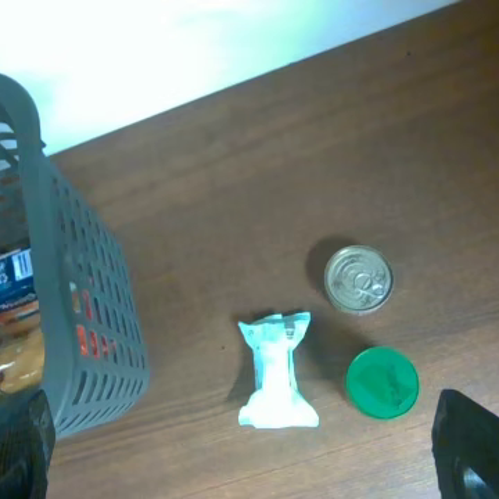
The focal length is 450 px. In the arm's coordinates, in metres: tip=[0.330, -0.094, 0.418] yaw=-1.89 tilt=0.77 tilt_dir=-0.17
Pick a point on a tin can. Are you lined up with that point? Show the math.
Tin can: at (358, 277)
Where the gripper would land if lowered straight down: (302, 407)
Gap right in the image ≈ 0.065 m
Gap up in the image ≈ 0.136 m
Image right, in the arm's axes = (cos(yaw), sin(yaw)) = (cos(-1.89), sin(-1.89)) = (-0.314, -0.949)
Image up, in the arm's axes = (-sin(yaw), cos(yaw)) = (0.949, -0.314)
Move = gap right × image right + gap up × image up = 0.065 × (-0.314, -0.949) + 0.136 × (0.949, -0.314) = (0.109, -0.104) m
Target = tip + move = (0.330, -0.094) + (0.109, -0.104) = (0.439, -0.198) m
Length of the move = √(0.109² + (-0.104)²) = 0.151 m
Lined up (within 0.02 m)? 0.151 ≥ 0.02, so no
